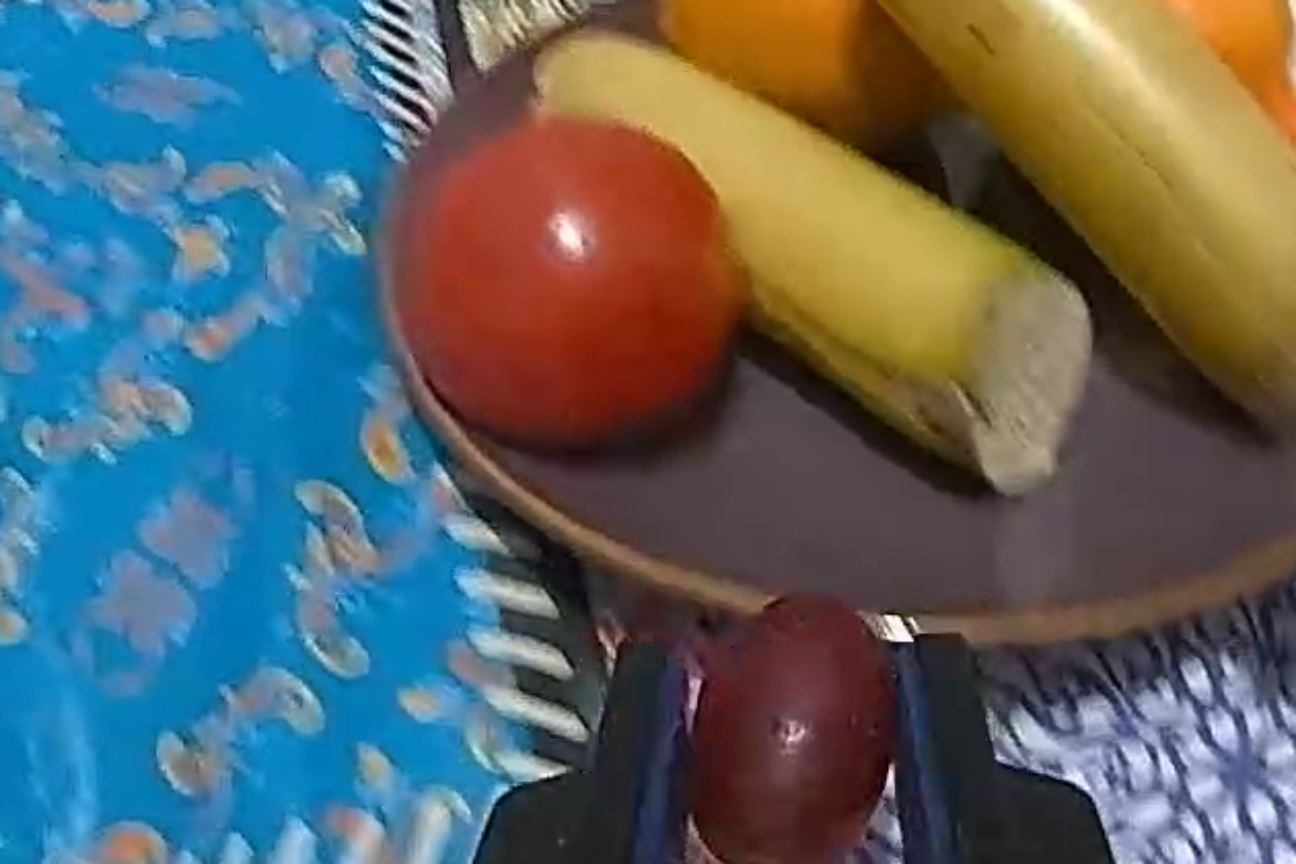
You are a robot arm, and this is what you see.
**which way does the brown plate at x=1167, y=509 need to move to get to the red tomato at x=572, y=286? left or right?**
Left.

**From the camera's view, to reach the brown plate at x=1167, y=509, which way must the dark red fruit at x=801, y=704 travel horizontally?**
Right.

**Fingers open to 100 mm. Is the red tomato at x=572, y=286 narrow enough for them? Return a boolean.**
True

**hey, quick one: if someone slid the red tomato at x=572, y=286 over to the dark red fruit at x=801, y=704, would it be getting closer to the camera or farther from it?**
Closer.

